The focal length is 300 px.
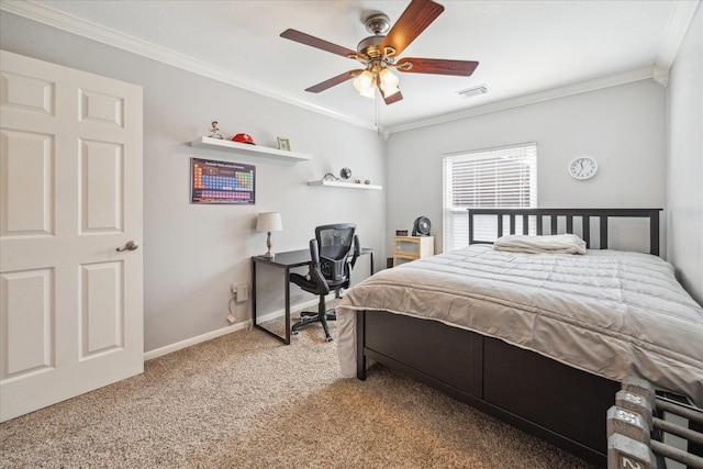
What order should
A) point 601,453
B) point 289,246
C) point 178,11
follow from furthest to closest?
point 289,246 → point 178,11 → point 601,453

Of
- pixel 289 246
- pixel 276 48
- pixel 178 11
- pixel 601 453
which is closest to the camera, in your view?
pixel 601 453

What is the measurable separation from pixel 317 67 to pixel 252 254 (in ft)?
6.38

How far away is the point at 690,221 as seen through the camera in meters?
1.98

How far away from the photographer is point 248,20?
7.00 ft

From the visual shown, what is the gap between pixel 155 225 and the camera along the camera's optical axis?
2.53 metres

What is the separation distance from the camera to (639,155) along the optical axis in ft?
9.74

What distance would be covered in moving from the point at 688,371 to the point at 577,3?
7.24 feet

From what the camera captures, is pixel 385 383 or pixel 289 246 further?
pixel 289 246

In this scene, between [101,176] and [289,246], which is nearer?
[101,176]

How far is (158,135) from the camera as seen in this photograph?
253 centimetres

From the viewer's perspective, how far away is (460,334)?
1.64 meters

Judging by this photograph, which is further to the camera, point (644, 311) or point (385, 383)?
point (385, 383)

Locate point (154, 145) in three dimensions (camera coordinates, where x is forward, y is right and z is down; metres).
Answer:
(2.51, -1.62, -0.73)

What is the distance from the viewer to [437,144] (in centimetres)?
438

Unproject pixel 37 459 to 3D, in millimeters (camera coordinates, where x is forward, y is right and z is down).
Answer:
(1487, -1533, 1101)

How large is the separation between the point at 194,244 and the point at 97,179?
0.90 meters

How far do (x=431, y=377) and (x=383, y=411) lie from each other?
13.9 inches

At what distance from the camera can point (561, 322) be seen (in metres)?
1.30

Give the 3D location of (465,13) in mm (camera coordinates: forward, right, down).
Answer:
(2068, 773, -1501)

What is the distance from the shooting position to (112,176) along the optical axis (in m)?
2.13

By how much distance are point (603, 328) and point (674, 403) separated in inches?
11.3

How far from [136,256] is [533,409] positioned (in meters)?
2.64
